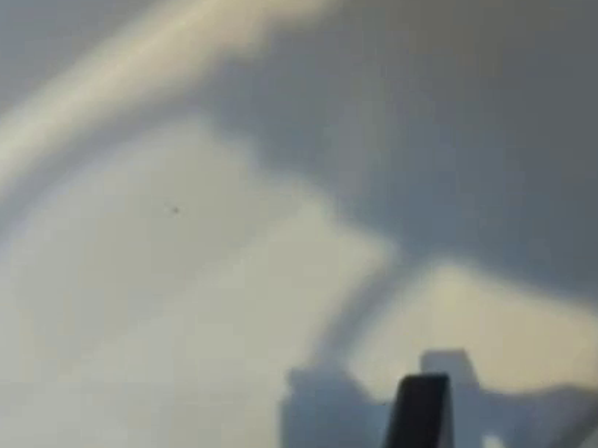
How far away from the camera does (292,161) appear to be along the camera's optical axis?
0.587ft

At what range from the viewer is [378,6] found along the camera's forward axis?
175 millimetres

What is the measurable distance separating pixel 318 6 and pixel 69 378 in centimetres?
7.4

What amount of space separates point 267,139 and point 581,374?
63mm

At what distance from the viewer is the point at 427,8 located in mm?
173

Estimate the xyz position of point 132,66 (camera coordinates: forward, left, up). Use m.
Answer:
(0.185, 0.025, 0.025)

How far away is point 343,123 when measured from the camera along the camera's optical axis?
0.177 meters

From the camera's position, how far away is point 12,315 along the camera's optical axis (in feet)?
0.629

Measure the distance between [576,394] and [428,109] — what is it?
0.170ft

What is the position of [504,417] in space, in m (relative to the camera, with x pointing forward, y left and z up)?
(0.171, -0.033, -0.032)

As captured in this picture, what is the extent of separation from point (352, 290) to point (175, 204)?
3.2cm

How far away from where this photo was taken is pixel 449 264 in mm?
173

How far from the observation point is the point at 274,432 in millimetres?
181

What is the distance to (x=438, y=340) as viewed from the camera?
0.570ft

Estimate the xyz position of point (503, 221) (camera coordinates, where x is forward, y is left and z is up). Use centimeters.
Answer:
(17.0, -3.2, 0.1)

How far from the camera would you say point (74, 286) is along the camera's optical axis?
189 mm

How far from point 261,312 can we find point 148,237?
2.2 cm
